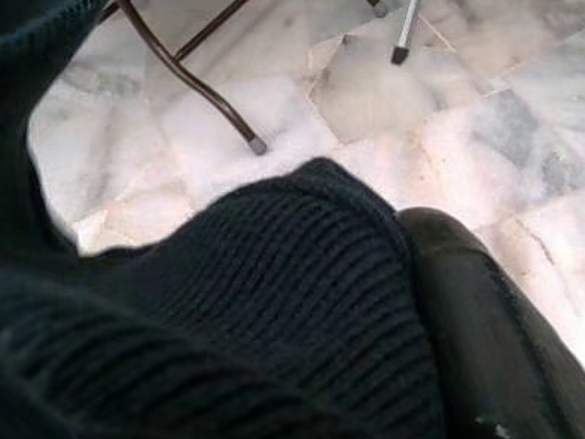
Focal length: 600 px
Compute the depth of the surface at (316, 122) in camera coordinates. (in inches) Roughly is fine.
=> 42 in
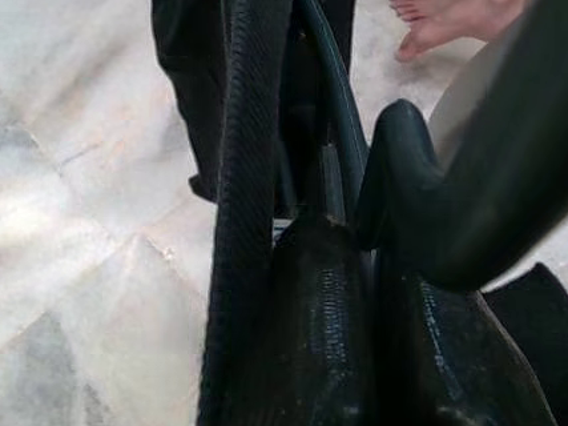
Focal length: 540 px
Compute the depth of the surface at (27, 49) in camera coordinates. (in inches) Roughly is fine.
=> 40 in
